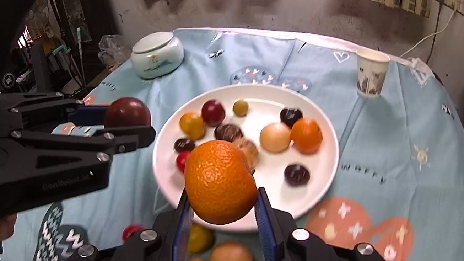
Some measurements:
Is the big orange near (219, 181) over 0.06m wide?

no

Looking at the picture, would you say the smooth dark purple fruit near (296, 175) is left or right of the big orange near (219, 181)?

right

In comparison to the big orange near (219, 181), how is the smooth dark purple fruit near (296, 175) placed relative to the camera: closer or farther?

farther

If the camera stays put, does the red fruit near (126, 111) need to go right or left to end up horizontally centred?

right

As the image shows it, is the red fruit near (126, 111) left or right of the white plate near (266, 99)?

left

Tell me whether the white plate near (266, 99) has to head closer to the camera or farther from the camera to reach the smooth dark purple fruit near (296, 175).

closer

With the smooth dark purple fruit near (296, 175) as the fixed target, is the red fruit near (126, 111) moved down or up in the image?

down

